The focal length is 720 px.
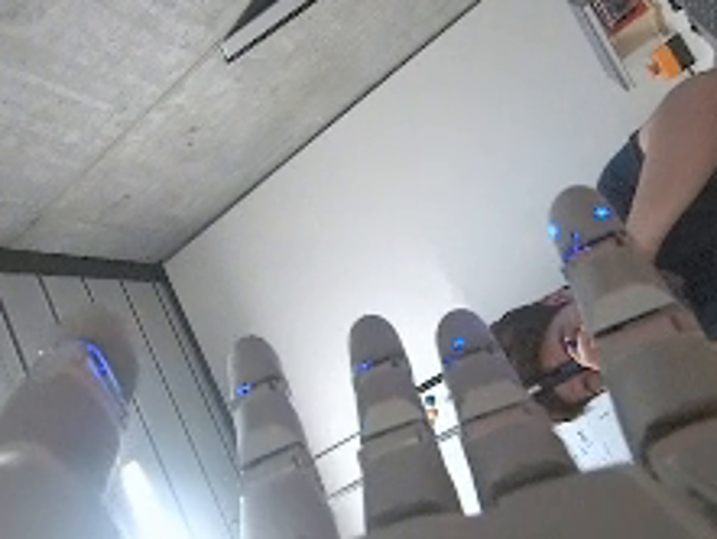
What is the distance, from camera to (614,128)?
89.57 inches

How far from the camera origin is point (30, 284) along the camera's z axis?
201.5cm

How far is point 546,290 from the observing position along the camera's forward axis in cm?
216.8

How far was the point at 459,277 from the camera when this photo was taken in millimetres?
2271

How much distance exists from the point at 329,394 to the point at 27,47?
4.699ft

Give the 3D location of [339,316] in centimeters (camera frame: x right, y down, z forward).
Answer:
(-8.4, 15.2, 246.0)

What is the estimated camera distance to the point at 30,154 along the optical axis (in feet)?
5.569

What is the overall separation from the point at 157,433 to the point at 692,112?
1625 millimetres

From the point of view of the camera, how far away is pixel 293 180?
2561 millimetres

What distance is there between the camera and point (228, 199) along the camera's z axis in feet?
8.466

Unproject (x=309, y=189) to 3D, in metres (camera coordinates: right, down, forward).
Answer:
(-0.189, -0.247, 2.534)

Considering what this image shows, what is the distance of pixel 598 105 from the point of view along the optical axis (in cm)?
229.3

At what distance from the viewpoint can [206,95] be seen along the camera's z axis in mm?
1950

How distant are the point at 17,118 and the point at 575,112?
1.574 meters

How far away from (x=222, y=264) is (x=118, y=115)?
0.904 metres

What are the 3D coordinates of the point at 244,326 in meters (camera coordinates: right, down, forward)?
(-0.424, 0.192, 2.565)
